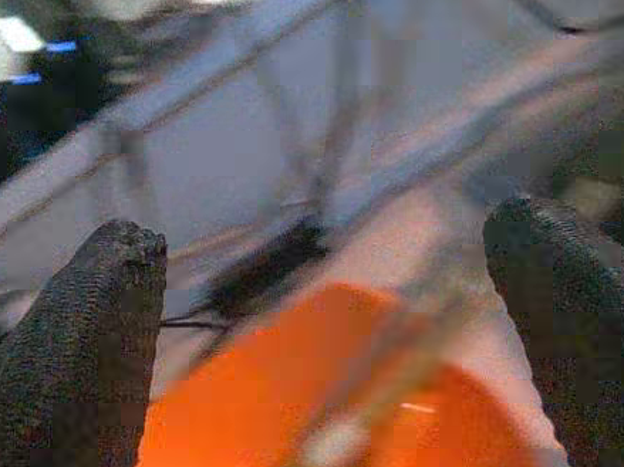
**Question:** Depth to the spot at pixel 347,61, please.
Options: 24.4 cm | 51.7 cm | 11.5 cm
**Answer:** 51.7 cm

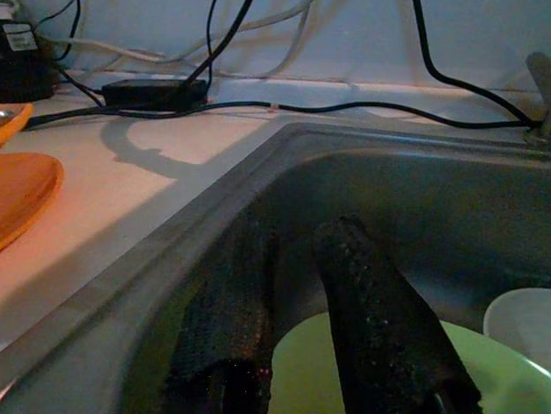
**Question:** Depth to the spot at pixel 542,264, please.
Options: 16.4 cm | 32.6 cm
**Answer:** 32.6 cm

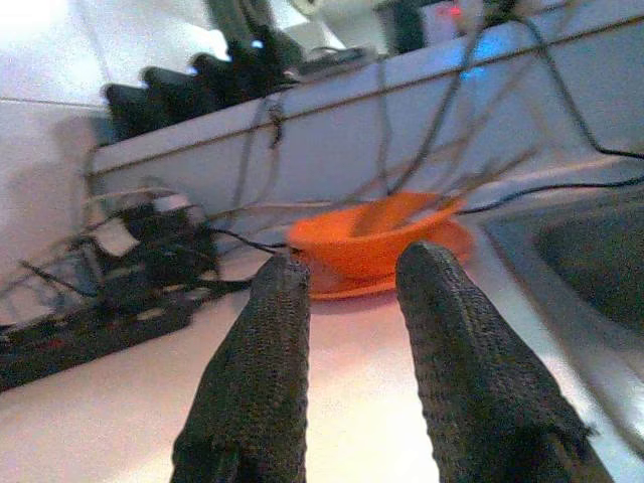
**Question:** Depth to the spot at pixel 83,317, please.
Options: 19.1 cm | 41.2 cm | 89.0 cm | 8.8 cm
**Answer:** 41.2 cm

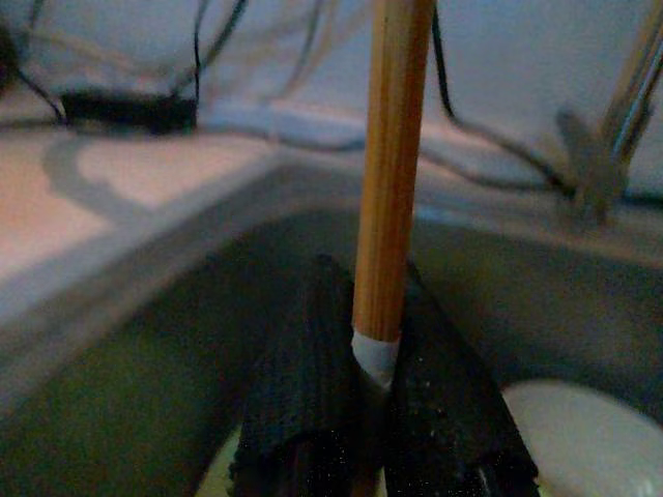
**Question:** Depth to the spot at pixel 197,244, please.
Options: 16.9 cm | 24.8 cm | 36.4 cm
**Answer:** 24.8 cm

